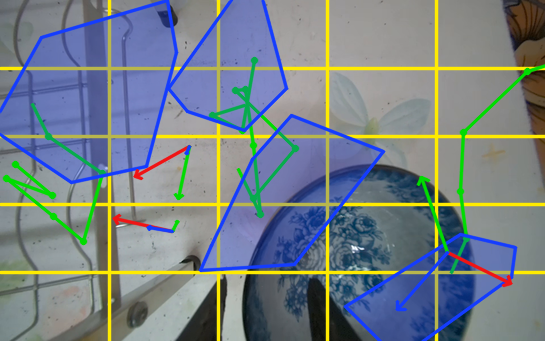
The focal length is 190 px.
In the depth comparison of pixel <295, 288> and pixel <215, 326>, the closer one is pixel <215, 326>.
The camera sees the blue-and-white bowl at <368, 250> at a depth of 14 centimetres.
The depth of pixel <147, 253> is 17 centimetres.
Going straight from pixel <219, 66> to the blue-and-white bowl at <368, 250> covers 20 centimetres.
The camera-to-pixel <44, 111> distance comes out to 18 centimetres.
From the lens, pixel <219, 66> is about 19 centimetres away.
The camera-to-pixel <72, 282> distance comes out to 17 centimetres.
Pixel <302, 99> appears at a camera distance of 19 centimetres.
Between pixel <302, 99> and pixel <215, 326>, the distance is 18 centimetres.
